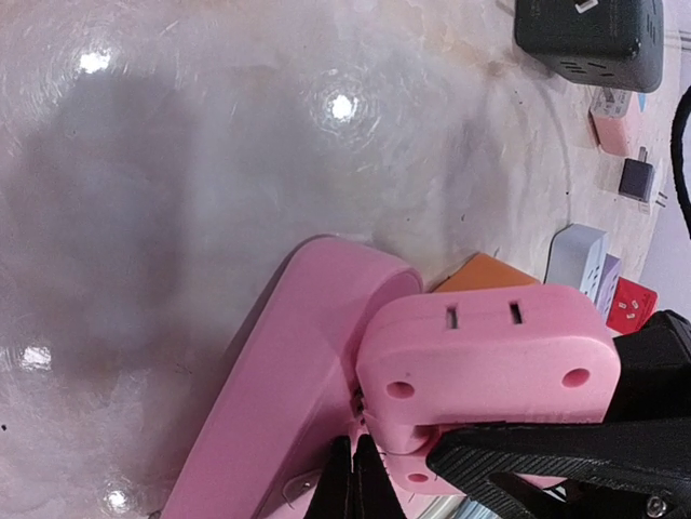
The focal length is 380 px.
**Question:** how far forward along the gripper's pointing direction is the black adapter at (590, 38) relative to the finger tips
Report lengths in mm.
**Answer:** about 70 mm

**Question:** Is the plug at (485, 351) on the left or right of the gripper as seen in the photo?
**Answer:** right

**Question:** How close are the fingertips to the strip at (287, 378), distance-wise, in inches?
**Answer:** about 1.1 in

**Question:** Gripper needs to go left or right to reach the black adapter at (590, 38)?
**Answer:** right

